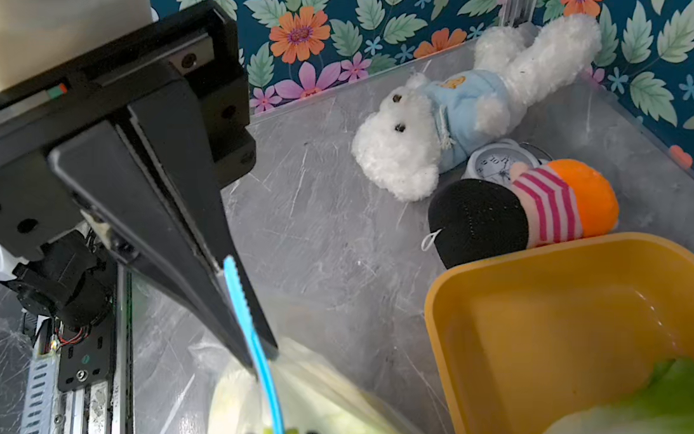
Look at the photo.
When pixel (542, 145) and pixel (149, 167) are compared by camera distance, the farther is pixel (542, 145).
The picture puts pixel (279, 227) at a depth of 59.3 cm.
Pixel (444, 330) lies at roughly 47.6 cm from the camera.
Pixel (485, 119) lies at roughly 49.7 cm from the camera.
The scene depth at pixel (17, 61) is 10.7 cm.
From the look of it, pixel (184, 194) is 11.8 cm from the camera.
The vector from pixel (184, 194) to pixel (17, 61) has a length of 6.0 cm.
